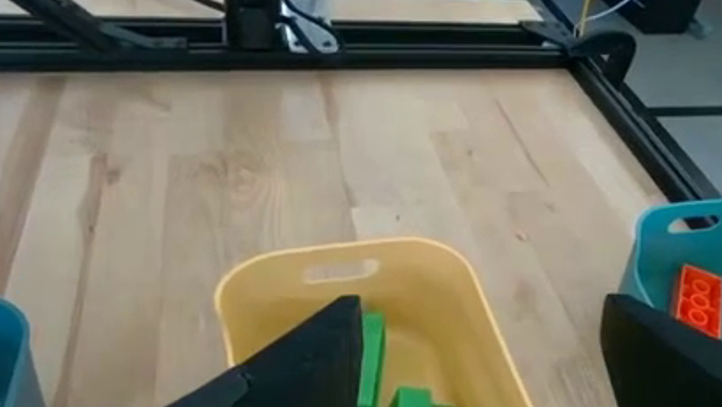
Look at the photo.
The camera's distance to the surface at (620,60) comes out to 659 mm.
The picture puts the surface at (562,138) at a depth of 557 mm.
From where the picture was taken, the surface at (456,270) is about 331 mm away.
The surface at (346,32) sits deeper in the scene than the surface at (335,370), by 559 mm.
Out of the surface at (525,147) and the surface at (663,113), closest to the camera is the surface at (525,147).
